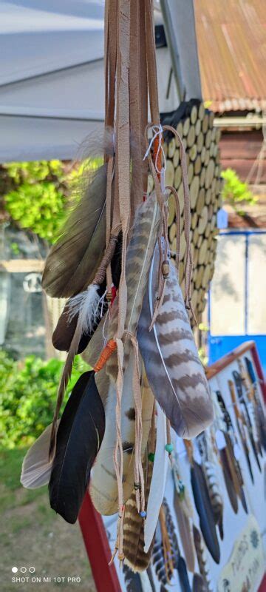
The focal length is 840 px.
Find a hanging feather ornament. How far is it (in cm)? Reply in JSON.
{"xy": [173, 357], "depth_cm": 64.0}
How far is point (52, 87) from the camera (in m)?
1.331
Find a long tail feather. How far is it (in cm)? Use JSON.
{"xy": [156, 481], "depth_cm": 67.0}
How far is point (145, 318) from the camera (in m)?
0.658
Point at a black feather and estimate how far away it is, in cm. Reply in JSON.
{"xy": [77, 448], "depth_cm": 63.0}
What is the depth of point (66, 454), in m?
0.633
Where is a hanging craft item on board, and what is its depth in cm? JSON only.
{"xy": [203, 505], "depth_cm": 111.8}
